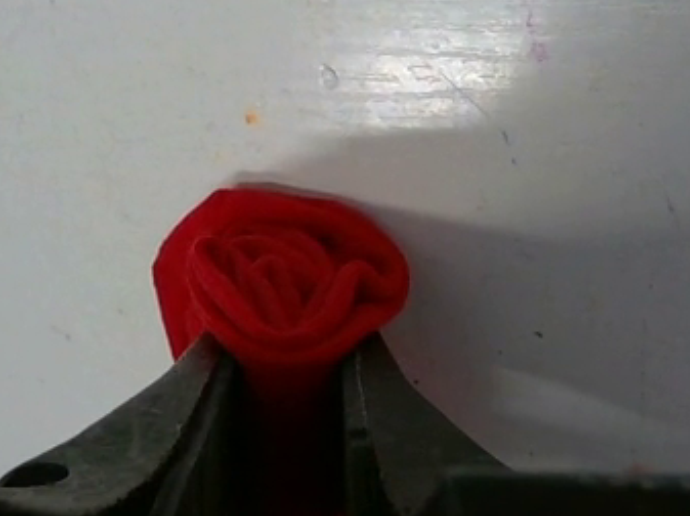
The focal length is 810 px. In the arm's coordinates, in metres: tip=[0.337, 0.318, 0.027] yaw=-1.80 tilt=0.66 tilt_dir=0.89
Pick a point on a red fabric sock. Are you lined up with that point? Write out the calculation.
Red fabric sock: pixel (289, 275)
Spot straight below the gripper: (340, 289)
Offset right in the image ≈ -0.001 m
Offset up in the image ≈ 0.012 m
Image right, in the arm's axes = (cos(yaw), sin(yaw)) = (cos(-1.80), sin(-1.80)) = (-0.227, -0.974)
Image up, in the arm's axes = (-sin(yaw), cos(yaw)) = (0.974, -0.227)
Move = offset right × image right + offset up × image up = -0.001 × (-0.227, -0.974) + 0.012 × (0.974, -0.227) = (0.012, -0.002) m
New position = tip + move = (0.337, 0.318) + (0.012, -0.002) = (0.349, 0.316) m
Length of the move = √(0.012² + (-0.002)²) = 0.012 m
Lined up (within 0.02 m)? 0.012 < 0.02, so yes
